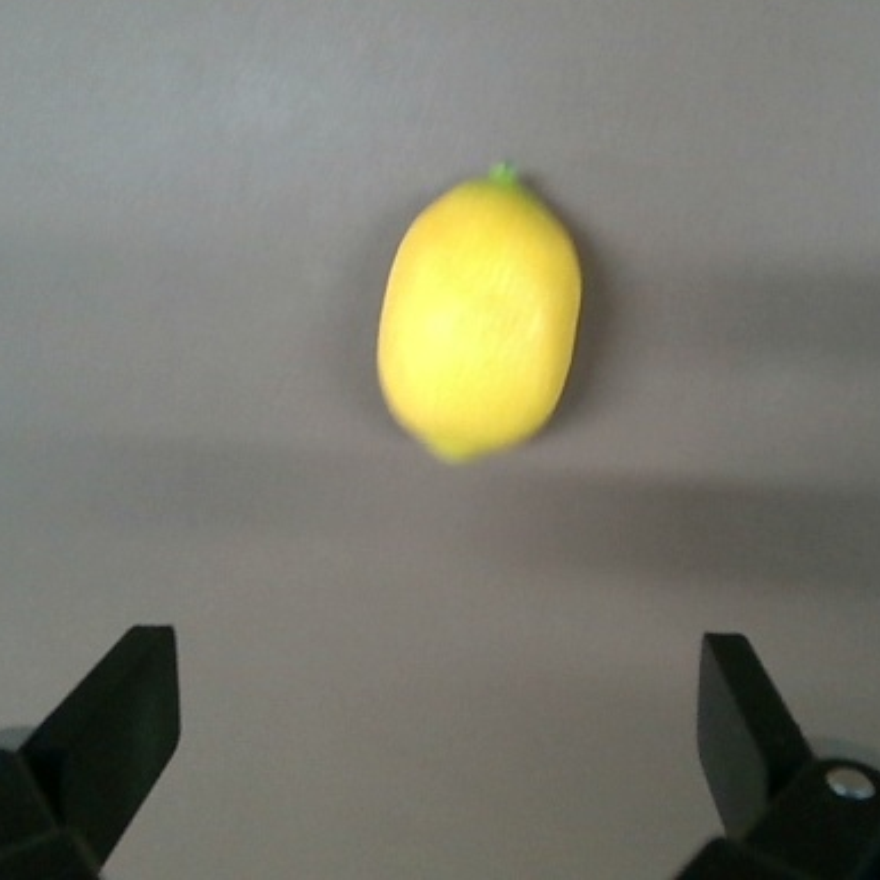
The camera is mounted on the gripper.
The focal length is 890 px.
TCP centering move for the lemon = right by 0.2 inches / up by 2.5 inches
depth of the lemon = 10.3 inches
